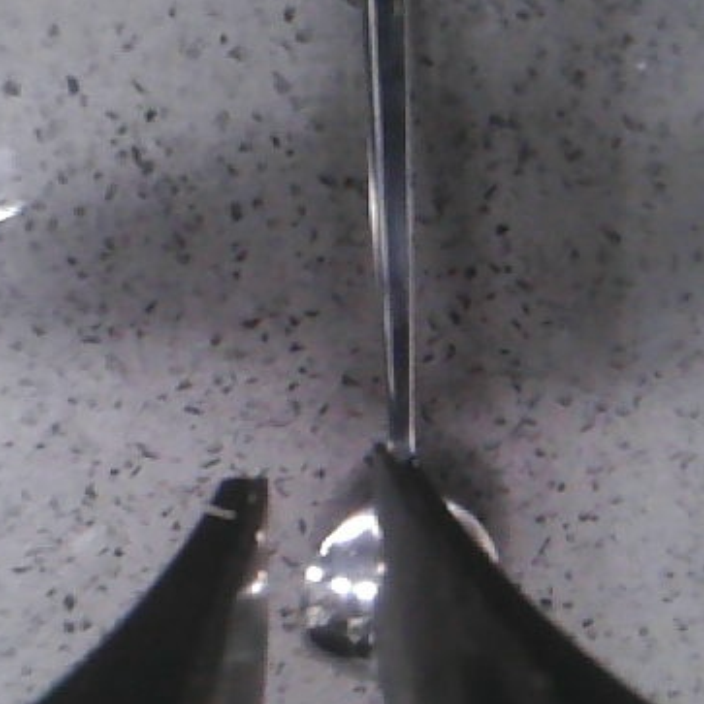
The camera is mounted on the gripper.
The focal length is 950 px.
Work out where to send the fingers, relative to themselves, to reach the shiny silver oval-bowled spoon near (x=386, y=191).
right 9 millimetres, up 30 millimetres, forward 56 millimetres
